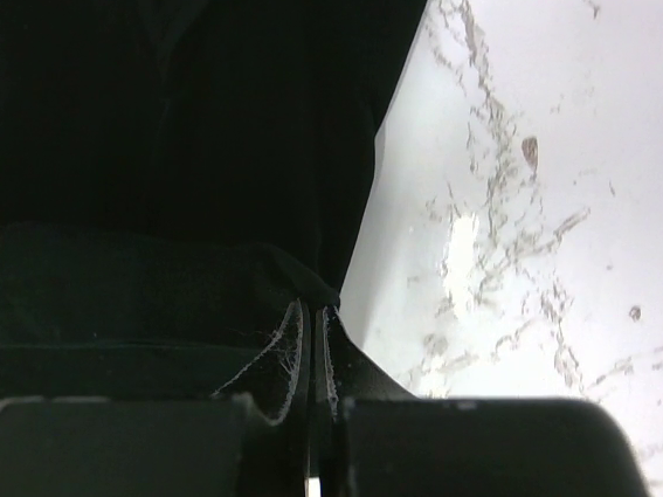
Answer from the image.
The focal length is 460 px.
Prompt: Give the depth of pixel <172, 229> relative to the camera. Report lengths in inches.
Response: Approximately 9.1 in.

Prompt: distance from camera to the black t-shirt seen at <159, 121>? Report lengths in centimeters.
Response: Approximately 22.4 cm.

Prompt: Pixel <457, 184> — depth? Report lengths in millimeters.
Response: Approximately 221 mm.

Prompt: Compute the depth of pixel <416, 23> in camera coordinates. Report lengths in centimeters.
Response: Approximately 20.4 cm.

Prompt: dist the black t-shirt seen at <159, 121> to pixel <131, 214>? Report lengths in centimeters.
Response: Approximately 5.2 cm.

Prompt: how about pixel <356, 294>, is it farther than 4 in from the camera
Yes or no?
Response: Yes.

